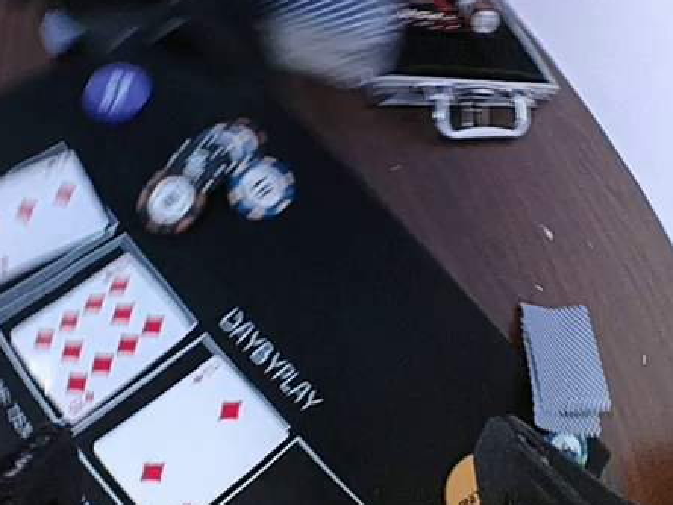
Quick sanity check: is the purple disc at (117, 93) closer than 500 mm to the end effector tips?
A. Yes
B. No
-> A. Yes
